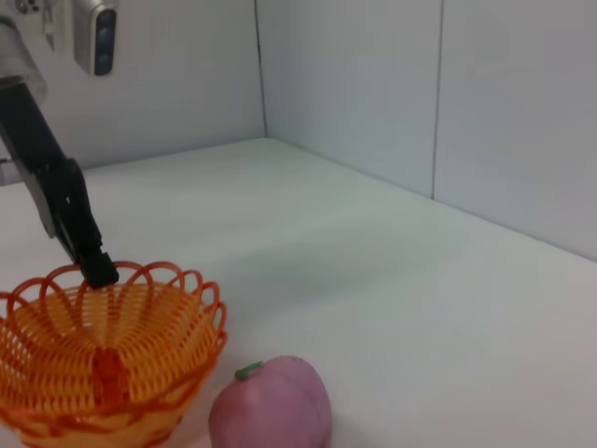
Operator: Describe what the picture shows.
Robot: A black gripper finger reaches over an orange woven basket on a white surface, with a pinkish round fruit with a green stem beside it.
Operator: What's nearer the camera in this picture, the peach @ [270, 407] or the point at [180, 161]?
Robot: the peach @ [270, 407]
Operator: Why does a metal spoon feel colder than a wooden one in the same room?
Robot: Metal conducts heat away from your hand faster than wood does.
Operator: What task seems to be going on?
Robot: Probably moving items into or out of a basket
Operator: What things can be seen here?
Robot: Orange basket, pinkish fruit, black gripper finger, white table, pale walls
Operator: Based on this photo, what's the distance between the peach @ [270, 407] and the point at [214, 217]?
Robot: 14.1 in
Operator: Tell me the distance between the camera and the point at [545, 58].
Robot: 18.3 in
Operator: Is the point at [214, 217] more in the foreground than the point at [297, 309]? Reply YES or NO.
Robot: NO
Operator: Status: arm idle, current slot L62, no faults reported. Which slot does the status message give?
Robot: The current slot is L62.
